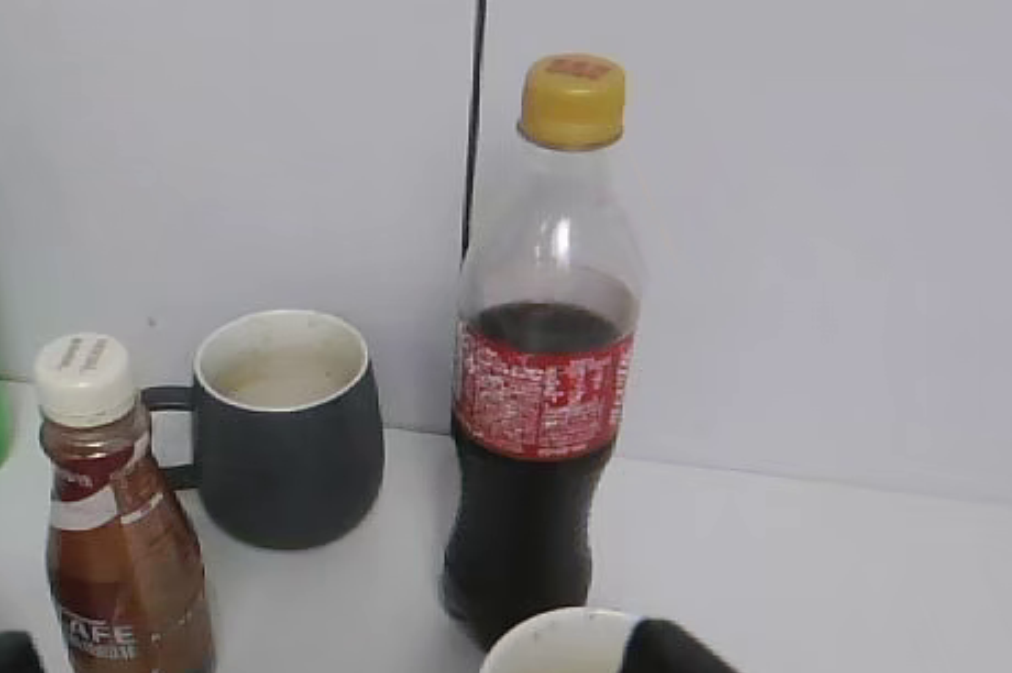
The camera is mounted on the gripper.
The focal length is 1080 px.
width of the cup at pixel (258, 418) in scene (inches):
3.3
